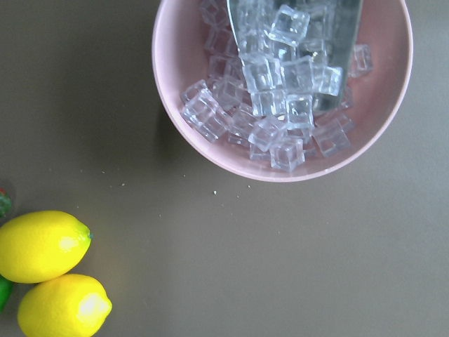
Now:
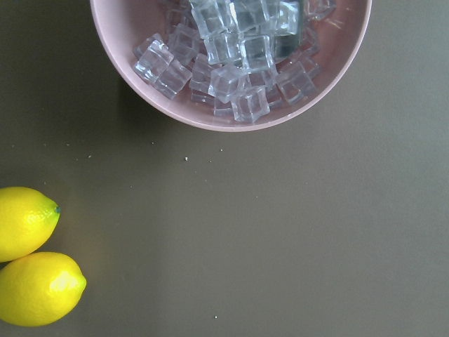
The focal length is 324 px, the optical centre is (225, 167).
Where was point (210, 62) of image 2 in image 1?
[255, 114]
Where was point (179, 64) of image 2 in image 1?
[222, 110]
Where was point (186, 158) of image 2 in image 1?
[214, 191]
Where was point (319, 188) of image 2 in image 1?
[339, 229]
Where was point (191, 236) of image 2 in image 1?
[214, 266]
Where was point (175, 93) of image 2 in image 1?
[216, 138]
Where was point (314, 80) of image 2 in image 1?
[348, 135]
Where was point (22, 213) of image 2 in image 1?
[59, 238]
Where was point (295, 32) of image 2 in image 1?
[336, 94]
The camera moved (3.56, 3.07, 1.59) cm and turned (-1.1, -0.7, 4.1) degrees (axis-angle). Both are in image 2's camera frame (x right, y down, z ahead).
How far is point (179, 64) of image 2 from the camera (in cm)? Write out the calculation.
In image 1: (222, 110)
Lens distortion: small
Corrected for the turn = (222, 110) rotated by (1.1, 0.7, -4.1) degrees = (222, 104)
Shift in x = 222 − 179 = 43 px
Pixels from centre = 222 − 225 = -3 px
Depth = (focal length × move right − pixels from centre × move ahead) ÷ shift = (324 × 3.56 − (-3) × 1.59) ÷ 43 = (1153.44 − (-4.77)) ÷ 43 = 1158.21 ÷ 43 = 26.9 cm
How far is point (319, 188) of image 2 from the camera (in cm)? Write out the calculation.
In image 1: (339, 229)
Lens distortion: small
Corrected for the turn = (339, 229) rotated by (1.1, 0.7, -4.1) degrees = (347, 214)
Shift in x = 347 − 319 = 28 px
Pixels from centre = 347 − 225 = 122 px
Depth = (focal length × move right − pixels from centre × move ahead) ÷ shift = (324 × 3.56 − 122 × 1.59) ÷ 28 = (1153.44 − 193.98) ÷ 28 = 959.46 ÷ 28 = 34.3 cm
